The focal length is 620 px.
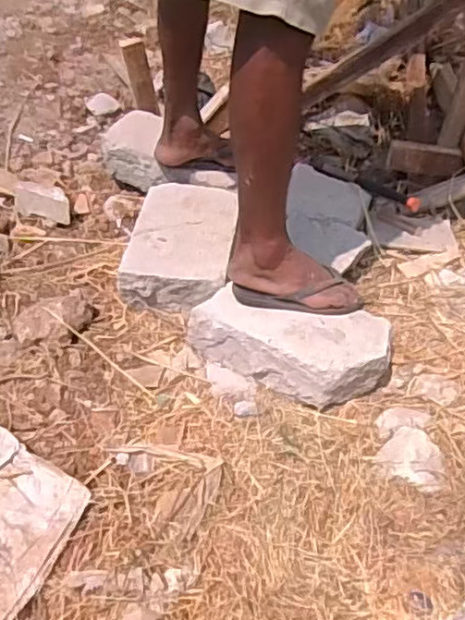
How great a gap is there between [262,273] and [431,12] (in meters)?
0.84

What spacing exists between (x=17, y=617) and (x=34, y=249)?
0.81 m

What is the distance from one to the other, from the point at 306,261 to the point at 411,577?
1.755 ft

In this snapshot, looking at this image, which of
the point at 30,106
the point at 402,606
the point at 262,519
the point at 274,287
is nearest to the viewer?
the point at 402,606

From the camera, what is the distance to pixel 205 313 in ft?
3.50

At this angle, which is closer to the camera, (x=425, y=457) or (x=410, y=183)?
(x=425, y=457)

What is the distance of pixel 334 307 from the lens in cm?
108.3

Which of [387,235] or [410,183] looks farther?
[410,183]

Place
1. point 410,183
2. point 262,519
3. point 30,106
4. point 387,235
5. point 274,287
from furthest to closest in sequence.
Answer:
point 30,106 > point 410,183 > point 387,235 > point 274,287 > point 262,519

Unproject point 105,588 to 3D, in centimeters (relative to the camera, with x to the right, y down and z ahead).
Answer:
(-15.8, 34.8, 75.9)

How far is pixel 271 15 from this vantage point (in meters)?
0.80

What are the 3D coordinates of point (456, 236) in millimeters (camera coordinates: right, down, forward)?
(528, -174, 1476)

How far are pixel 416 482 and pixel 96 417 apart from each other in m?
0.50

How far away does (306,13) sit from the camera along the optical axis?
81.5cm

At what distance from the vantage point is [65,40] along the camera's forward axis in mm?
2446

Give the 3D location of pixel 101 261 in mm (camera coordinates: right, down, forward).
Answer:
(-280, -102, 1320)

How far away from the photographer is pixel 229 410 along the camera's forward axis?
1.00 m

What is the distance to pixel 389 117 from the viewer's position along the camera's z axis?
5.920 feet

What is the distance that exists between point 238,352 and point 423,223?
70.9 centimetres

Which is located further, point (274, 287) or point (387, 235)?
point (387, 235)

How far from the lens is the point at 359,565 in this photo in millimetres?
779

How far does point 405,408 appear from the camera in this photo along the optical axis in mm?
1058

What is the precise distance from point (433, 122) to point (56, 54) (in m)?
1.38
